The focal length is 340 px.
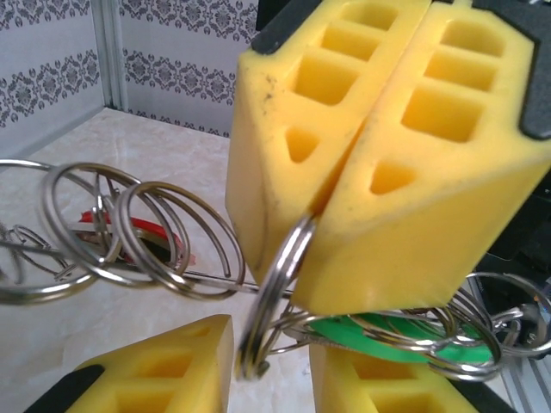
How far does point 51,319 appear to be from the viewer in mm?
337

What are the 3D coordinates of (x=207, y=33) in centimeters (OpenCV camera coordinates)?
(-12.4, -34.9, 66.6)

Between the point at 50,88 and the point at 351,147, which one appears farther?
the point at 50,88

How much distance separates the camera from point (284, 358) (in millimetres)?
347

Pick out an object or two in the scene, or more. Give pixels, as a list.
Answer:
- keyring (279, 284)

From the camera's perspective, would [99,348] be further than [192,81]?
No

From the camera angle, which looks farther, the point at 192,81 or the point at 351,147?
the point at 192,81

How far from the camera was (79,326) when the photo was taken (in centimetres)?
33.7

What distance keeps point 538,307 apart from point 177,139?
630 mm

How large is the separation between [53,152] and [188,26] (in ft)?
1.148

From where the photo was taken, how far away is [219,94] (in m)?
0.733

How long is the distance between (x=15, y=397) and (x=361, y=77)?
0.368 meters

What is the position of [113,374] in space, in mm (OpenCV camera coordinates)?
(-29, 30, 61)

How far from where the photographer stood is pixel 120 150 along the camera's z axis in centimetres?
60.0

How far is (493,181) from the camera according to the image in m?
0.044

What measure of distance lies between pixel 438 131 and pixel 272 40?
0.108 ft

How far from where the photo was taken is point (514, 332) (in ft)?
1.343

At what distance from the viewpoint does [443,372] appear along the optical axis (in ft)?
0.205
